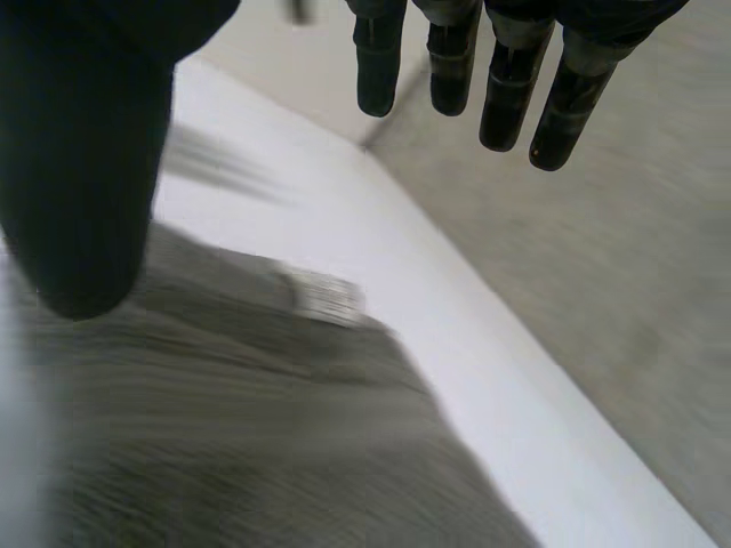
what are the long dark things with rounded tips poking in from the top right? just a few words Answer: black robot fingers
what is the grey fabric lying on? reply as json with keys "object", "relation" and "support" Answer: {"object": "grey fabric", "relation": "on", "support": "white surface"}
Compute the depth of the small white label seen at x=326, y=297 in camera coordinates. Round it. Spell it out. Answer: Thirty-four centimetres
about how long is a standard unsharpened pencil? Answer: a standard unsharpened pencil is about 19 cm (7.5 inches) long.
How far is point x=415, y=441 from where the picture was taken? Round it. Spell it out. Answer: Twenty-nine centimetres
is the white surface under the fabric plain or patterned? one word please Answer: plain
